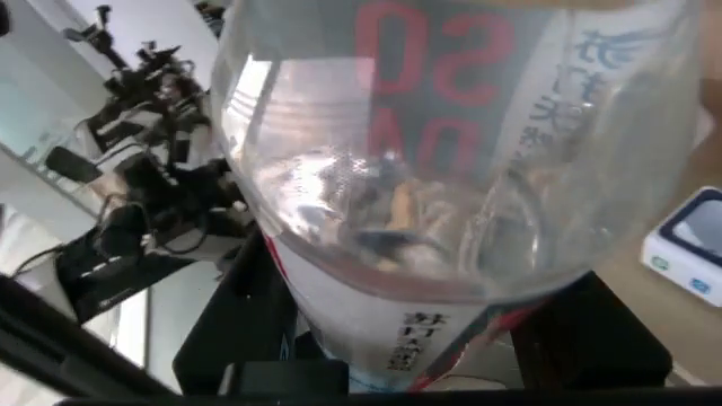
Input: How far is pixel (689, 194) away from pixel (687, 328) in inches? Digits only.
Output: 8.5
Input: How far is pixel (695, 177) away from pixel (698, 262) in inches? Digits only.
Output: 7.9
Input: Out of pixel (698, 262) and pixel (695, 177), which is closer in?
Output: pixel (698, 262)
